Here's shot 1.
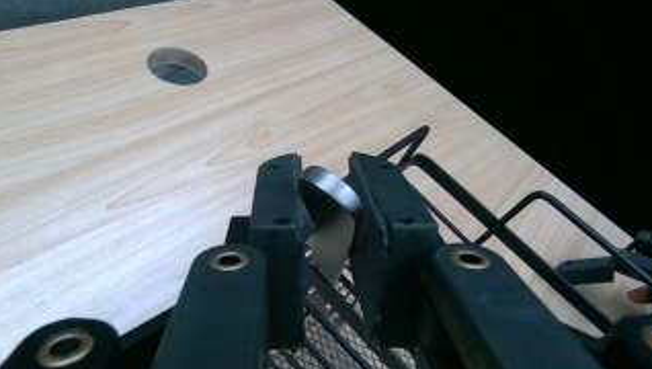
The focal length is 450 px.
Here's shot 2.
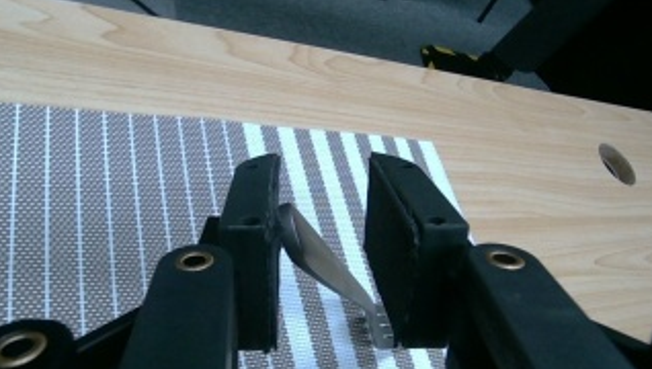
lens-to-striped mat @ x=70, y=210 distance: 192 millimetres.
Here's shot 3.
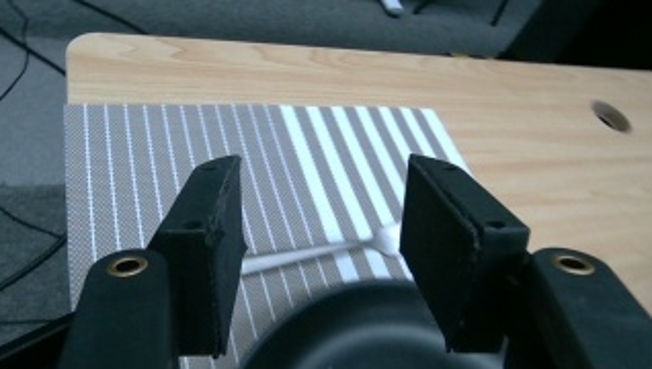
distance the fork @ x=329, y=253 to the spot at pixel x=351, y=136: 113 millimetres.
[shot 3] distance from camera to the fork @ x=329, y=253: 285 millimetres.
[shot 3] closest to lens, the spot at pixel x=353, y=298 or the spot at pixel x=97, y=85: The spot at pixel x=353, y=298.
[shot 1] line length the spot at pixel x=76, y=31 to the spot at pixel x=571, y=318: 455 millimetres.
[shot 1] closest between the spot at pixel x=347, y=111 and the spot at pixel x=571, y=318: The spot at pixel x=571, y=318.
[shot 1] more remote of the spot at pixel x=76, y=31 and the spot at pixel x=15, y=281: The spot at pixel x=76, y=31.
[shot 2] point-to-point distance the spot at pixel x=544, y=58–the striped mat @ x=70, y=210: 1637 millimetres.
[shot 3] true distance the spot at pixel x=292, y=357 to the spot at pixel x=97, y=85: 231 millimetres.
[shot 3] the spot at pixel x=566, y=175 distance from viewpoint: 428 millimetres.
